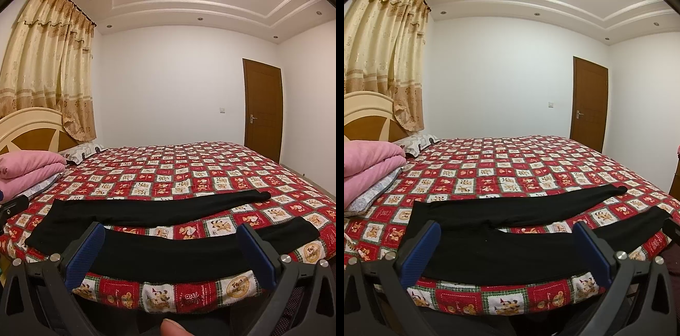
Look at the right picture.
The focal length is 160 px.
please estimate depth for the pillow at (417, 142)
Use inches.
Roughly 41.9 inches.
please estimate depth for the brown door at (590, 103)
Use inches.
Roughly 103.9 inches.
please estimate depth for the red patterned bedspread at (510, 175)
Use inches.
Roughly 30.5 inches.
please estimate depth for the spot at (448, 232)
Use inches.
Roughly 14.3 inches.
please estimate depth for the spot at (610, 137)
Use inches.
Roughly 110.3 inches.
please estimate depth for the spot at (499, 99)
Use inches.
Roughly 93.1 inches.
